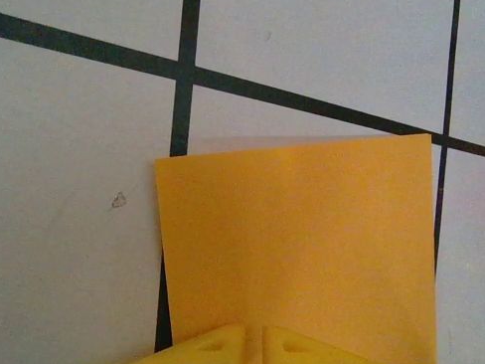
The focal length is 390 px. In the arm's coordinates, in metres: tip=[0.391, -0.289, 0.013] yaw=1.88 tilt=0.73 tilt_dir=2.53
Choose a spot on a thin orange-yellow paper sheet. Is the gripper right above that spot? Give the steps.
Thin orange-yellow paper sheet: at (306, 239)
Spot straight below the gripper: (245, 340)
Error right in the picture ≈ 0.019 m
Error up in the picture ≈ 0.023 m
Picture right, in the arm's axes = (cos(yaw), sin(yaw)) = (cos(1.88), sin(1.88)) = (-0.304, 0.953)
Picture up, in the arm's axes = (-sin(yaw), cos(yaw)) = (-0.953, -0.304)
Move = error right × picture right + error up × picture up = 0.019 × (-0.304, 0.953) + 0.023 × (-0.953, -0.304) = (-0.028, 0.011) m
Goal = tip + move = (0.391, -0.289) + (-0.028, 0.011) = (0.363, -0.278) m
Length of the move = √((-0.028)² + 0.011²) = 0.030 m
Lined up (within 0.02 m)? 0.030 ≥ 0.02, so no
